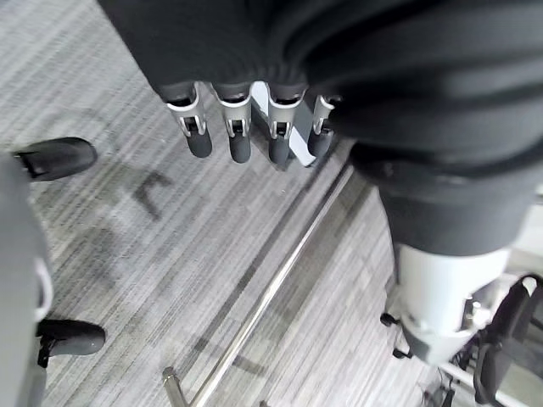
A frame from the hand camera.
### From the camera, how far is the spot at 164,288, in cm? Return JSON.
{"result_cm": 63.2}

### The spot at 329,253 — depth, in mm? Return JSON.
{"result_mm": 950}

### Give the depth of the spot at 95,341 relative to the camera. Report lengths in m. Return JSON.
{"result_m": 0.544}

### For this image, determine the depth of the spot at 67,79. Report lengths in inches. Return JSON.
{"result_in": 18.3}

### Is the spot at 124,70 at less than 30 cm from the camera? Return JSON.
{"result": false}

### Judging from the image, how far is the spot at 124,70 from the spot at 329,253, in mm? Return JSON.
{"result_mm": 771}

